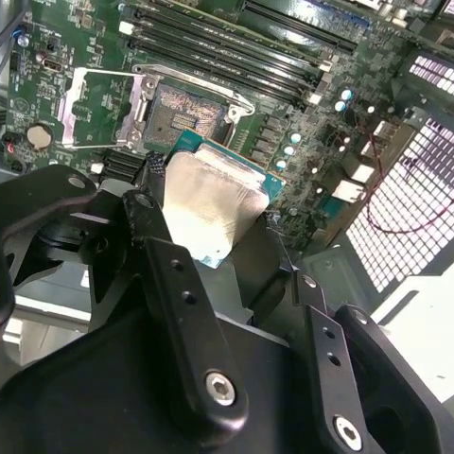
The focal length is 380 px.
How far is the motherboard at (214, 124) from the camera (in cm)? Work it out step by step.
Actual span ≈ 32.0 cm
Endpoints: (8, 124), (397, 124)
Apparent span = 397 − 8 = 389 px
Depth = focal length × actual span ÷ apparent span = 380 × 32.0 ÷ 389 = 31.3 cm
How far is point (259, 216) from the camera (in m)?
0.149
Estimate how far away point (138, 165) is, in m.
0.336
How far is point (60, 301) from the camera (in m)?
0.235
